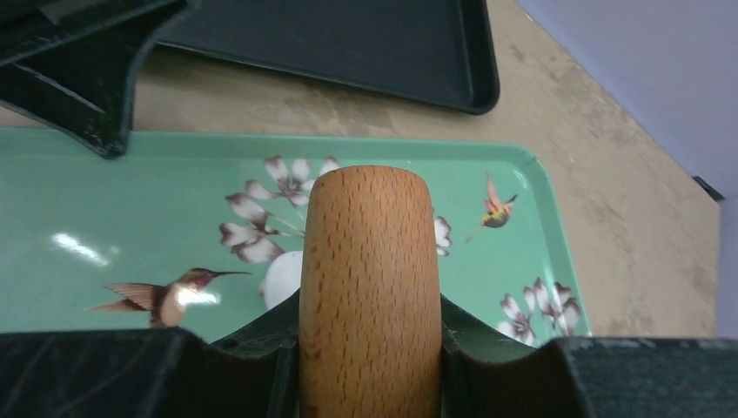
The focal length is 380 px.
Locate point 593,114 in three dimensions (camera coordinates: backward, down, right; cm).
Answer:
(-46.5, -12.4, 27.1)

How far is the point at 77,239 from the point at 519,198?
34.7 cm

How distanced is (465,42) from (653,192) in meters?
0.32

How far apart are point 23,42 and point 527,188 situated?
371mm

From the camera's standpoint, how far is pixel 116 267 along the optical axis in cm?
21.2

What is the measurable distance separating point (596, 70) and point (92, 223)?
0.57 m

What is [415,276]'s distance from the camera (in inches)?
3.61

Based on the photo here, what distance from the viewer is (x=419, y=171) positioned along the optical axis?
0.32 meters

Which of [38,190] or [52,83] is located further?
[38,190]

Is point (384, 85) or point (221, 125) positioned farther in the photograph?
point (384, 85)

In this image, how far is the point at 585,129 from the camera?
45.0 centimetres

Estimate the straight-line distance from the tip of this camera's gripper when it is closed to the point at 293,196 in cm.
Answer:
13.9

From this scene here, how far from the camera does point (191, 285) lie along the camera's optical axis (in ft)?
0.74

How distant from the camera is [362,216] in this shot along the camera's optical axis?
9.3 centimetres

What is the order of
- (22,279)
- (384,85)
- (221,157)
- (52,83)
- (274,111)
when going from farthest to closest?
(384,85), (274,111), (221,157), (22,279), (52,83)

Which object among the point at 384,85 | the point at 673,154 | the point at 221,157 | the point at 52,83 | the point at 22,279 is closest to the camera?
the point at 52,83

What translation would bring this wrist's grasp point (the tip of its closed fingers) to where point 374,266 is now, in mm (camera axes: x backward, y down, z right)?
(60, -14, 2)

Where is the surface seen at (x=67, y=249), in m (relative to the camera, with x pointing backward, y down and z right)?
(-0.205, 0.019, -0.170)

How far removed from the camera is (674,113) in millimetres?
510

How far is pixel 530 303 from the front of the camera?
34.0 cm

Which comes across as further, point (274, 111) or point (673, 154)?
point (673, 154)

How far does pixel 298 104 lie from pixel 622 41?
1.397 feet

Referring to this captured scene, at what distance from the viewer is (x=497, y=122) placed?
38.5 cm

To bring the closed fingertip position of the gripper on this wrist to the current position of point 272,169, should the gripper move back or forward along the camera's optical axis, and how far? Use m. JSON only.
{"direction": "forward", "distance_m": 0.119}

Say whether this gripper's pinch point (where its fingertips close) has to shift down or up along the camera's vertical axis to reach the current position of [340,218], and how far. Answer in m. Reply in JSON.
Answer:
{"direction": "up", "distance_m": 0.025}

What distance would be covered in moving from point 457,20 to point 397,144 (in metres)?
0.18

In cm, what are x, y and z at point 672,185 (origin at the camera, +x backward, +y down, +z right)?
(-50.7, -3.8, 40.3)
